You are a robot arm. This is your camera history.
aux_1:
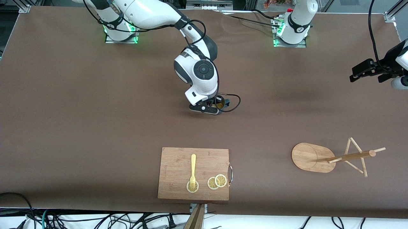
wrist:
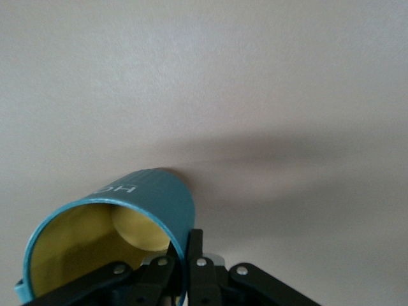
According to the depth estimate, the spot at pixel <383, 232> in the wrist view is 0.24 m from the camera.
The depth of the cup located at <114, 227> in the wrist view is 0.21 m.
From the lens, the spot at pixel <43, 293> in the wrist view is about 0.13 m away.
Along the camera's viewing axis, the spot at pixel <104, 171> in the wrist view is 0.24 m out.
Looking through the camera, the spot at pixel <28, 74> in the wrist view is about 0.22 m away.
